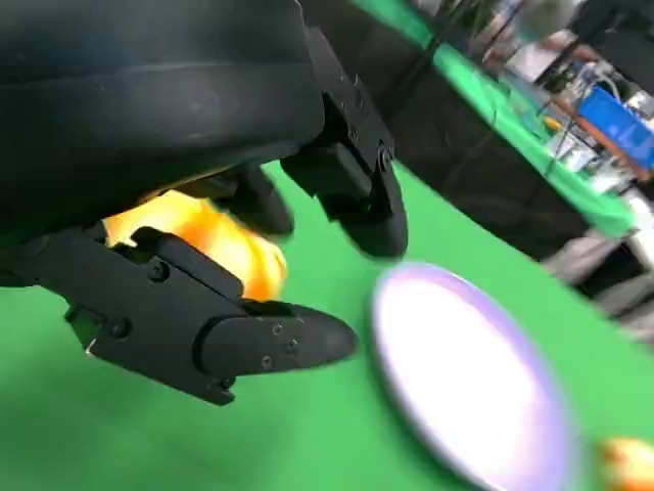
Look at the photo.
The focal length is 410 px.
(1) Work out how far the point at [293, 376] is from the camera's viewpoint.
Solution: 0.246 m
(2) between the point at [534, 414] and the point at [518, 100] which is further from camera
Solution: the point at [518, 100]
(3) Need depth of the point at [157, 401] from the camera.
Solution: 0.193 m
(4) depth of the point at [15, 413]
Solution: 0.160 m
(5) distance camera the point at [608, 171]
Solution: 1.012 m
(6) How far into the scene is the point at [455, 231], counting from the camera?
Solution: 0.533 m
